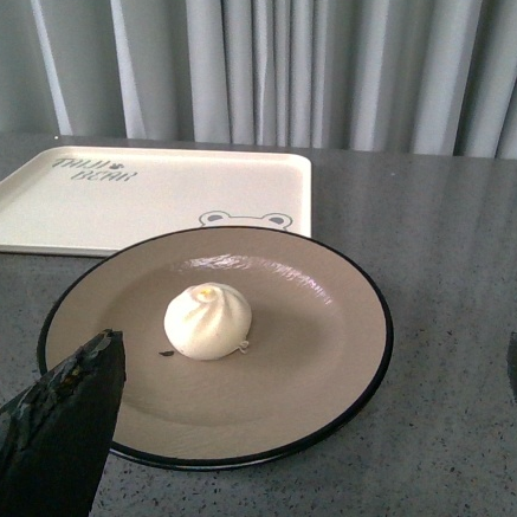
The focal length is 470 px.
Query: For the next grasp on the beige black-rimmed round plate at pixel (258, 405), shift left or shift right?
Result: Left for the beige black-rimmed round plate.
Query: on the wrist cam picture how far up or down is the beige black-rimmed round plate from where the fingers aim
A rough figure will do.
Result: Shift 0.16 metres down to line up.
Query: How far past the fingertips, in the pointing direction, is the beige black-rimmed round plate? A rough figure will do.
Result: Still 0.12 metres.
